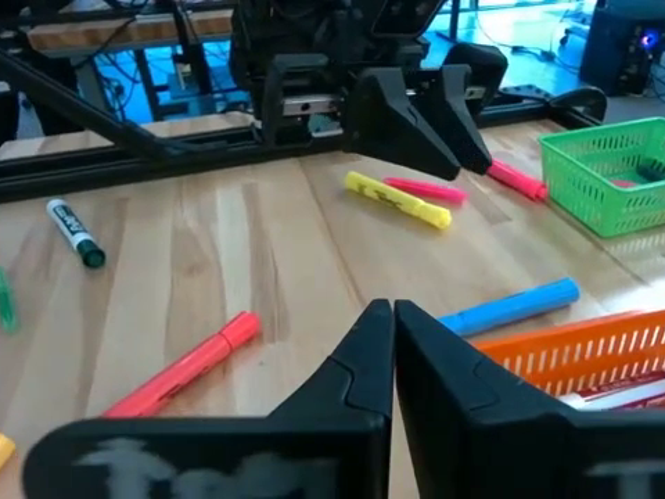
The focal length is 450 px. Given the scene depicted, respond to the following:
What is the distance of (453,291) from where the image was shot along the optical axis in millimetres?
340

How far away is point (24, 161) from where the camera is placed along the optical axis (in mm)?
528

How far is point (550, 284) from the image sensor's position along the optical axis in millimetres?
315

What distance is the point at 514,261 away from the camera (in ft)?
1.194

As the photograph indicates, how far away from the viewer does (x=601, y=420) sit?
3.5cm

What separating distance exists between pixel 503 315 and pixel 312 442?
0.292 meters

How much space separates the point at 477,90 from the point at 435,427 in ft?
1.033

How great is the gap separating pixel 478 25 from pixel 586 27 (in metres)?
1.105

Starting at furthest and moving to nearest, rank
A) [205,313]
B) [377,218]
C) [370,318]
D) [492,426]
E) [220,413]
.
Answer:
1. [377,218]
2. [205,313]
3. [220,413]
4. [370,318]
5. [492,426]

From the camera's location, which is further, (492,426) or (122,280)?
(122,280)

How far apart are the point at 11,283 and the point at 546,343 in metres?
0.407

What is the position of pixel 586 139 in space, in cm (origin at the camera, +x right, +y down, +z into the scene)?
(25.3, -11.0, 43.1)

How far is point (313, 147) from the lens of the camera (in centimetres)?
54.2

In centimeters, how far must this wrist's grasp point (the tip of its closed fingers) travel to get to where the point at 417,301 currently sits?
23.2

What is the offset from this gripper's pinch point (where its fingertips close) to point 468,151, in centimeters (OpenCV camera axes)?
(6.9, -7.9, 16.7)

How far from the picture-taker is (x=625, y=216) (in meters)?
0.361

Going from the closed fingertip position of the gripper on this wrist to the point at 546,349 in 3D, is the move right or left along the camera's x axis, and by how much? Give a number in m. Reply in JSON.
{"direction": "right", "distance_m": 0.097}

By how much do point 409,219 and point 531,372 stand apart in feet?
0.690

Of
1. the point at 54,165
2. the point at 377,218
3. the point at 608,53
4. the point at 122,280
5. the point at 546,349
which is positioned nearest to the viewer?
the point at 546,349

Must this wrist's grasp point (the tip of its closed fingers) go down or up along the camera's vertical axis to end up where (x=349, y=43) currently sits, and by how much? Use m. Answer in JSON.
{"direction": "up", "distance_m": 0.151}

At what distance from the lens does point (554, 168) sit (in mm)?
408

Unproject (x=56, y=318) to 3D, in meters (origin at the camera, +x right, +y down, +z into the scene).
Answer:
(-0.206, 0.051, 0.346)

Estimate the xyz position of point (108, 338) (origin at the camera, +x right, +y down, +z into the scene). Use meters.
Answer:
(-0.157, 0.063, 0.326)

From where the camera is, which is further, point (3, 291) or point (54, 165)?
point (54, 165)

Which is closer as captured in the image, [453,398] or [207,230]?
[453,398]

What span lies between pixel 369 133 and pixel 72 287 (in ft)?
0.889

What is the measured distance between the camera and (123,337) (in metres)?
0.326
